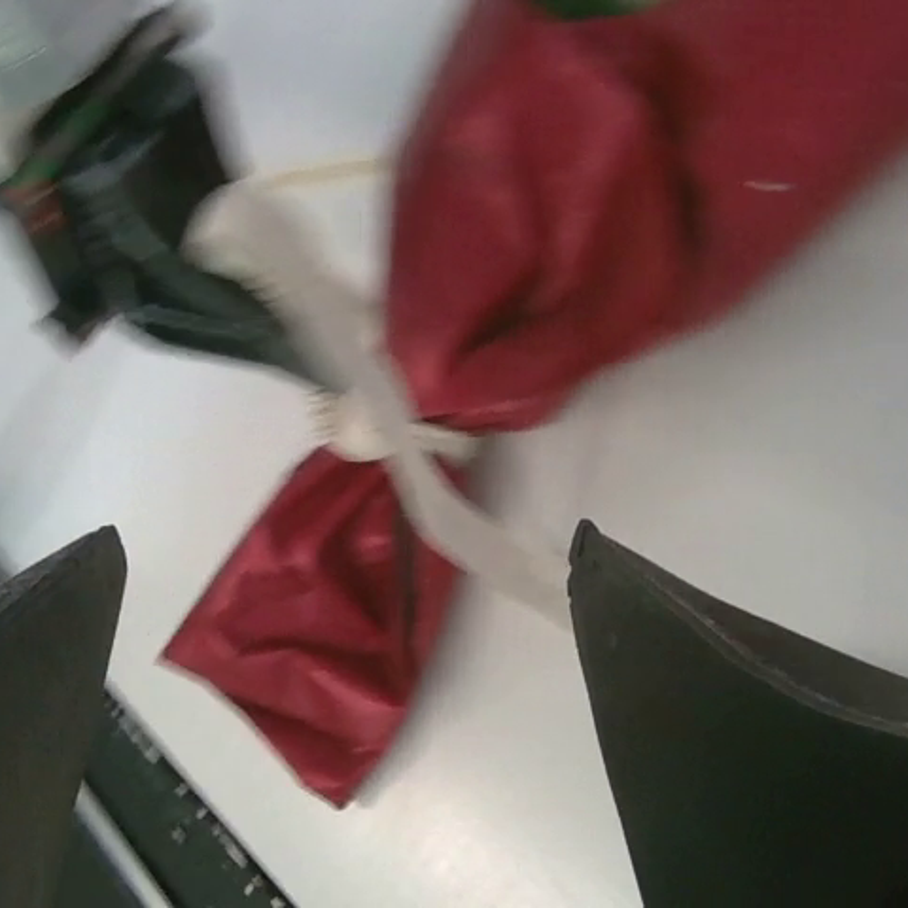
Operator: For the cream ribbon located at 254,244 to have a smaller x coordinate than the cloth ribbon located at 638,150, which way must the x-axis increase across the image: right or left? Return JSON.
Robot: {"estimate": "right"}
Operator: Suppose the cream ribbon located at 254,244 slid a tiny bit right within the picture. Would its on-screen distance from the cloth ribbon located at 638,150 grow? Return JSON.
Robot: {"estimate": "no"}
